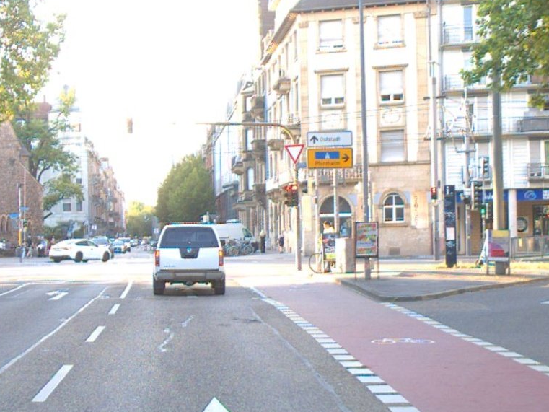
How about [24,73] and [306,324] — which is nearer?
[306,324]

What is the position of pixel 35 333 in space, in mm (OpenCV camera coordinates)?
(-3656, 1859, 17768)

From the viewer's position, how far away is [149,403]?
33.1 ft

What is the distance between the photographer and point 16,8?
4158 centimetres

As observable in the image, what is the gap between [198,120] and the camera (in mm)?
45747

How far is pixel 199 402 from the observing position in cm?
1013

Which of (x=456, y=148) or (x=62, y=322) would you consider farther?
(x=456, y=148)

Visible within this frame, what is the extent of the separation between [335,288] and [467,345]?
13.9m

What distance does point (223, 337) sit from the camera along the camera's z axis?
16389mm

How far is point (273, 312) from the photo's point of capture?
2126 centimetres

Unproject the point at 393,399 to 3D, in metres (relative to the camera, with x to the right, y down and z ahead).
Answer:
(1.08, 1.66, 10.50)

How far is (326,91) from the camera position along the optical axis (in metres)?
76.4

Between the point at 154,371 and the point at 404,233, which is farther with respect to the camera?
the point at 404,233

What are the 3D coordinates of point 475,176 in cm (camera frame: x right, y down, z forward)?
(1257, -178, 7313)

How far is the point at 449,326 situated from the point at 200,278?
13671mm

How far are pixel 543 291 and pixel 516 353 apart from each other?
1239cm

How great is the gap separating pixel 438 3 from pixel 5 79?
36088mm

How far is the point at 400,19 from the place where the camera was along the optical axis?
74.8m

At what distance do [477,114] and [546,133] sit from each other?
4358 millimetres

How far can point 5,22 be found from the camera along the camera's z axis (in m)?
42.5

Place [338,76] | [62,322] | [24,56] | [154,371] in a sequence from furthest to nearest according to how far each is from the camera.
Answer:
1. [338,76]
2. [24,56]
3. [62,322]
4. [154,371]

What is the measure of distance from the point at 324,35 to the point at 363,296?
52.6m

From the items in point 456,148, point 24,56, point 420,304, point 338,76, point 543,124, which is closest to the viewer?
point 420,304
